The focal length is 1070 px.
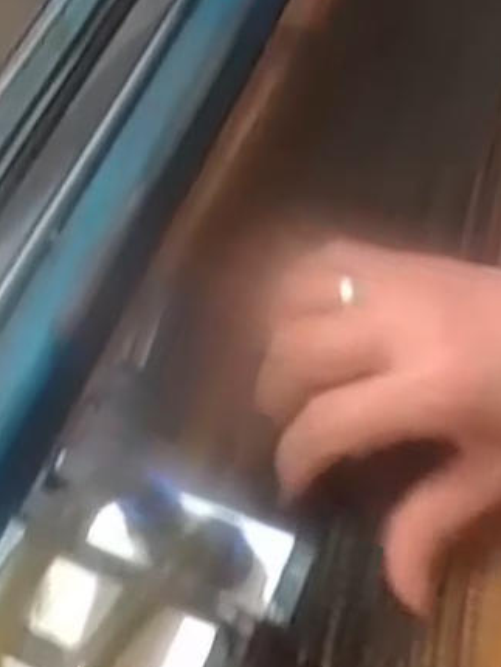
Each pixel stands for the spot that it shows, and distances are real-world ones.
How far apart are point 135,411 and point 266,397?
0.079 metres

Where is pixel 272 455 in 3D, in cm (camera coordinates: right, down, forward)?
(0.7, 4.1, 38.0)

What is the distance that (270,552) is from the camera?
0.914 feet

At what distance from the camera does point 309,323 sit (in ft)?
1.225

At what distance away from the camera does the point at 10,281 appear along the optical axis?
1.193 ft

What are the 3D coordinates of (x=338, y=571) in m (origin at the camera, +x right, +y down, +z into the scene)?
(0.030, 0.081, 0.385)

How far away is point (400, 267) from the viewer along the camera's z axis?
1.293 ft

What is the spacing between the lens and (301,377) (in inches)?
14.64

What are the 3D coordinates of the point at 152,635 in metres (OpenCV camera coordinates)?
(-0.021, 0.063, 0.237)

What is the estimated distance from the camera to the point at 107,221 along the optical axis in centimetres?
39.7

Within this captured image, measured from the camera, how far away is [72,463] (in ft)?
0.973

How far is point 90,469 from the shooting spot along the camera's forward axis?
0.297 m
